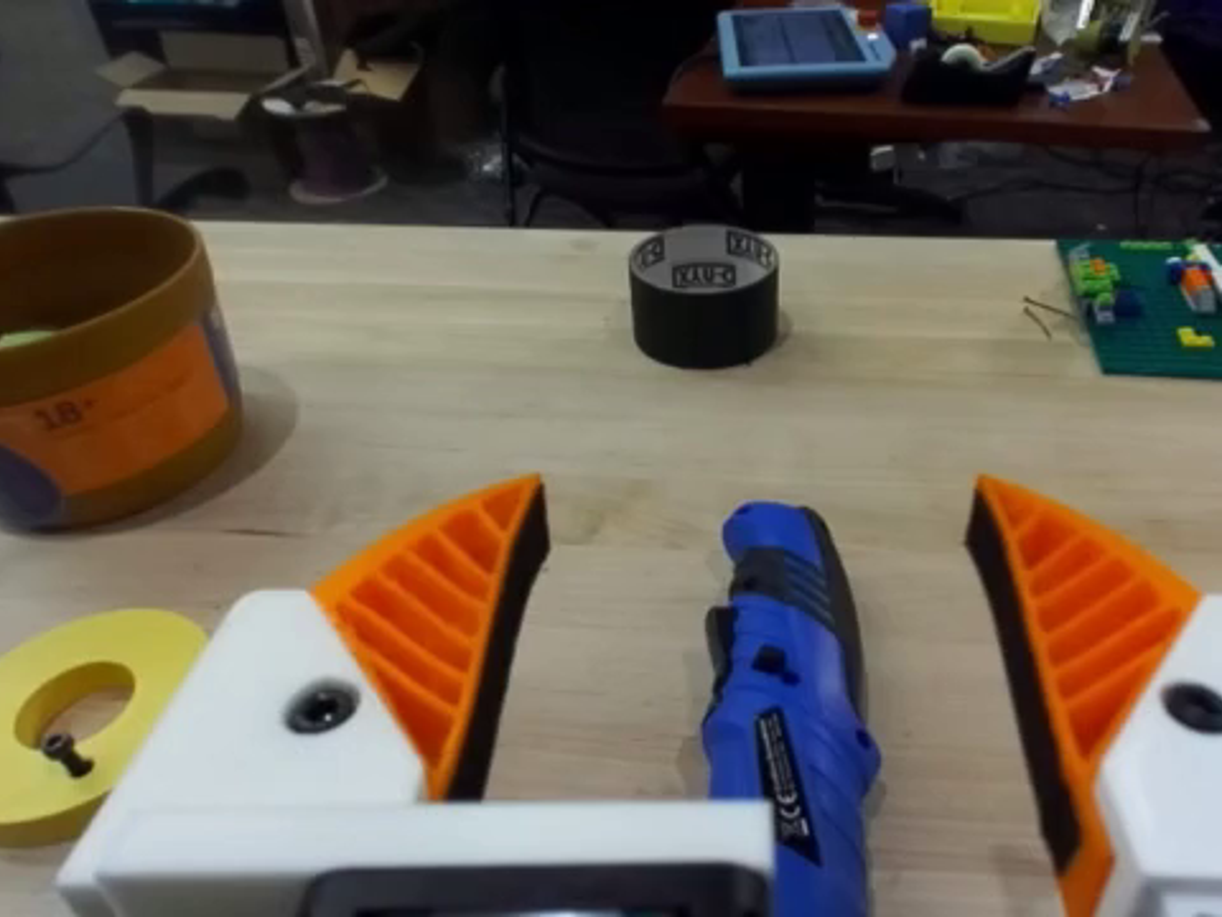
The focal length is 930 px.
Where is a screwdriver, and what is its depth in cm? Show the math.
Position in the image: (782, 701)
Edges: (706, 709), (864, 709)
Apparent size = 864 − 706 = 158 px
Real size ≈ 5.3 cm
Distance from the camera = focal length × real size ÷ apparent size = 930 × 5.3 ÷ 158 = 31.2 cm
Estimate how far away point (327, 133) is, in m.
3.047
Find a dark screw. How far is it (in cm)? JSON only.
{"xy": [64, 755], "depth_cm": 30.0}
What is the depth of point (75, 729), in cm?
33.3
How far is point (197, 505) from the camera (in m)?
0.431
